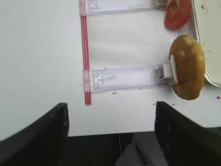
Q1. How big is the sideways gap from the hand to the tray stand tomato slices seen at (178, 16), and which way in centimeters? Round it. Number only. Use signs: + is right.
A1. 11

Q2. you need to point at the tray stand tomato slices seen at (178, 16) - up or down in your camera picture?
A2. up

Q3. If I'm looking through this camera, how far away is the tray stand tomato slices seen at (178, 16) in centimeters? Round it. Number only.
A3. 28

